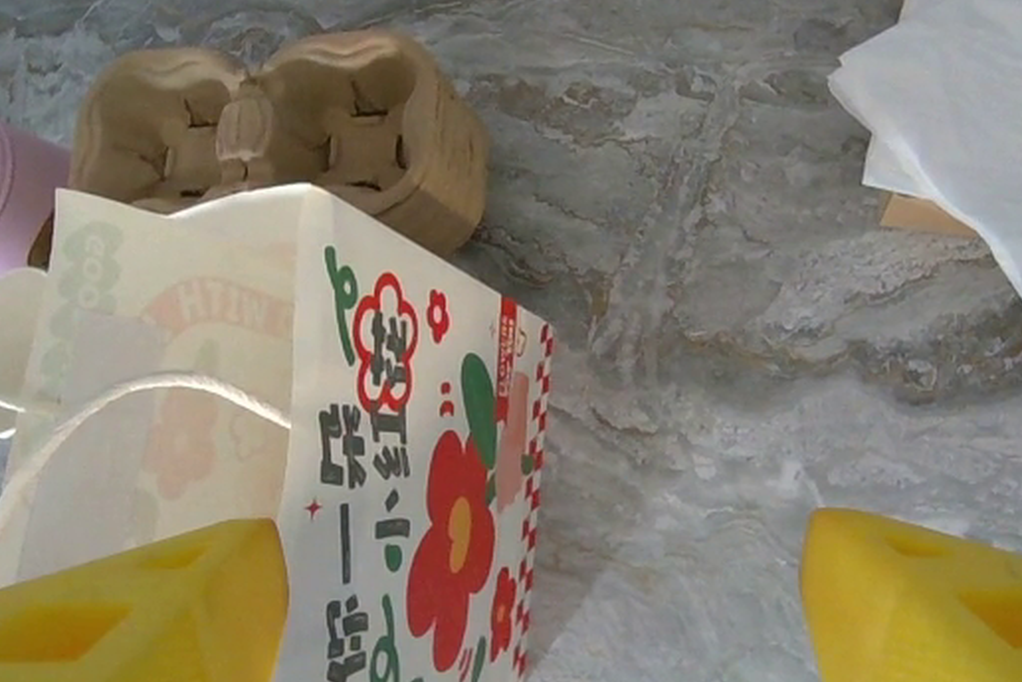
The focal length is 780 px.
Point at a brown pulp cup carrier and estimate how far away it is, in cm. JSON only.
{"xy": [355, 113], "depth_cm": 45.1}
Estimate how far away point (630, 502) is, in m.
0.446
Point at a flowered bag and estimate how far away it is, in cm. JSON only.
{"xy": [399, 484], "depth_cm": 27.6}
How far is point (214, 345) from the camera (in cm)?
28.3
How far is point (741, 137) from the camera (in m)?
0.479
